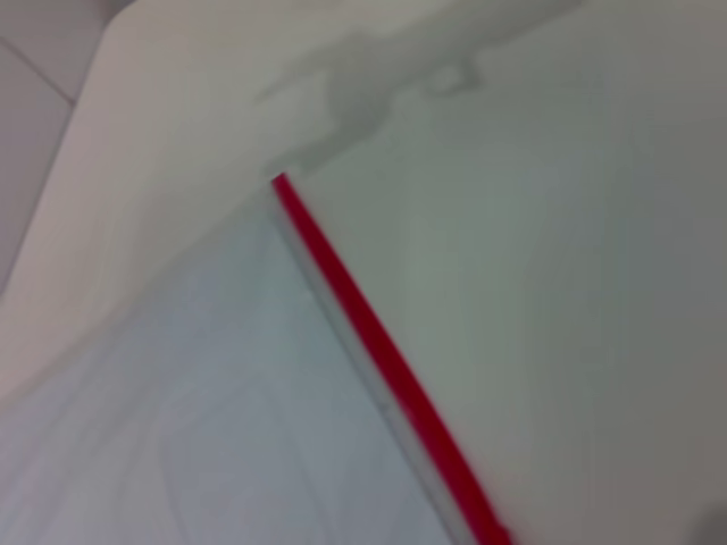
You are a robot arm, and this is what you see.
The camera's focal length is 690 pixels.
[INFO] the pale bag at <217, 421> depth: 0.334m.
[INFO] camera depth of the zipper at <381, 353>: 0.304m.
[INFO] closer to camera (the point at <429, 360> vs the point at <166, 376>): The point at <429, 360>.
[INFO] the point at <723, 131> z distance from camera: 0.272m.
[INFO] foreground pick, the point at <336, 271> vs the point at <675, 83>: The point at <675, 83>.
